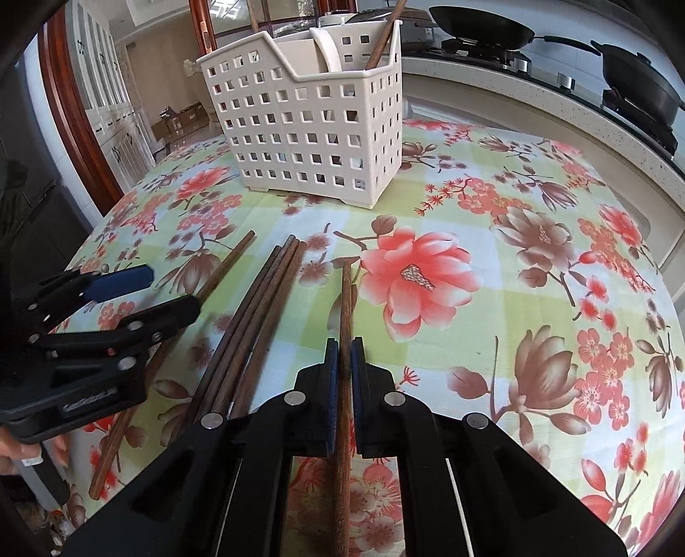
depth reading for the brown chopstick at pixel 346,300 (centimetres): 14.9
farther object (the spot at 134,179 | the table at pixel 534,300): spot at 134,179
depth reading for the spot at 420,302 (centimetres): 14.7
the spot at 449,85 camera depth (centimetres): 39.5
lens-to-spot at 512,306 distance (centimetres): 13.6
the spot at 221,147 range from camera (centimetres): 37.0
